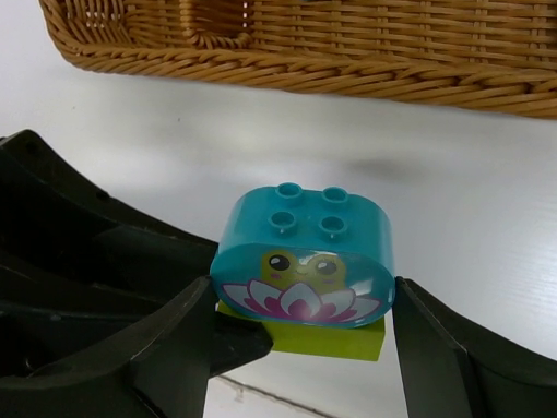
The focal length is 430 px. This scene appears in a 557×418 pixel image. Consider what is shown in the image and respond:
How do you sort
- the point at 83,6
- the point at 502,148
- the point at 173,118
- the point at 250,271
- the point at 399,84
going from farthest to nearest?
the point at 173,118
the point at 83,6
the point at 502,148
the point at 399,84
the point at 250,271

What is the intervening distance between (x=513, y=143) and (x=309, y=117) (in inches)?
4.73

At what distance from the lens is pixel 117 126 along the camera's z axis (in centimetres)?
37.0

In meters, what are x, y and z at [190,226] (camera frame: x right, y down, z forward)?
(-0.070, 0.014, 0.354)

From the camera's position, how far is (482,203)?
22.8cm

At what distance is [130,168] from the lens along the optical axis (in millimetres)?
375

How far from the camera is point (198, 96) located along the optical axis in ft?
1.038

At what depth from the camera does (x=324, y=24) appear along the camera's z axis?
0.813 feet

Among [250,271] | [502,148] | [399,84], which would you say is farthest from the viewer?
[502,148]

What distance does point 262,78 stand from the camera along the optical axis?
0.214 metres

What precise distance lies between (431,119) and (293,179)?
0.324 feet

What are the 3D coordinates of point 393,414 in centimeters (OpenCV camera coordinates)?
(8.1, 14.6, 29.2)

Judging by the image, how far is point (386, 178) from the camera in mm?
255

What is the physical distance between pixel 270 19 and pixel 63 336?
8.13 inches

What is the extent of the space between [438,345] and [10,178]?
0.168 m

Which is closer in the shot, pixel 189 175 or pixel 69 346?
pixel 69 346

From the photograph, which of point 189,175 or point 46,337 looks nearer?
point 46,337

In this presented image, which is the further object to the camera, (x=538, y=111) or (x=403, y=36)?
(x=403, y=36)

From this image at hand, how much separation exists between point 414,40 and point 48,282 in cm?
20.0

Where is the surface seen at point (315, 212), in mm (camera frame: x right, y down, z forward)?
(12, 1, 145)

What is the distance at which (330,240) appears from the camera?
0.135 meters

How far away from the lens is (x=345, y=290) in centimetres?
13.8

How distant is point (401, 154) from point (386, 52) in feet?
0.186
